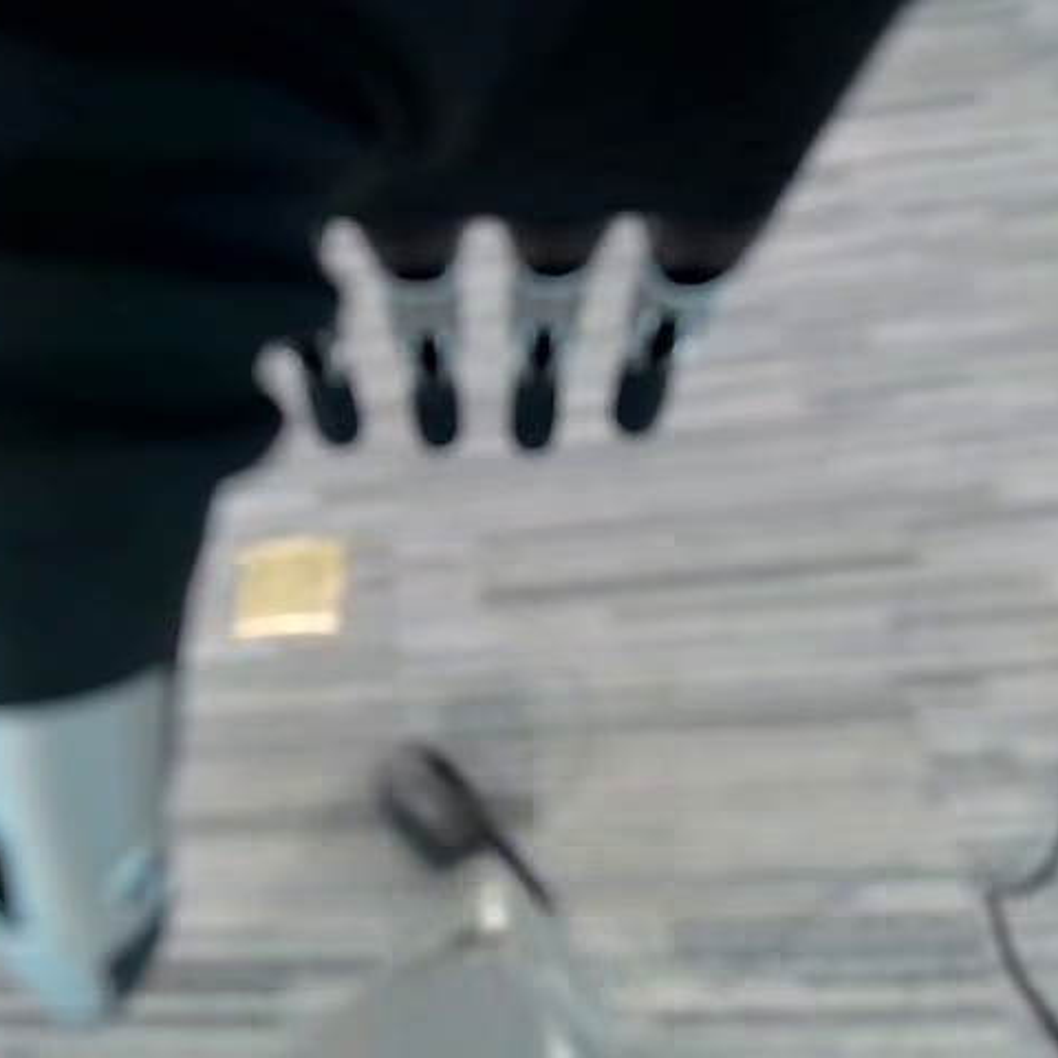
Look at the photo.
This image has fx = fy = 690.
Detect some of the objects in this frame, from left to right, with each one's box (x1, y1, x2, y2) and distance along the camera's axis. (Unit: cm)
- yellow square: [231, 538, 346, 639]; 62.2 cm
- black plastic object: [295, 337, 361, 447]; 15.7 cm
- black plastic object: [377, 743, 558, 913]; 53.0 cm
- black plastic object: [511, 328, 560, 452]; 16.1 cm
- black plastic object: [615, 317, 679, 436]; 13.4 cm

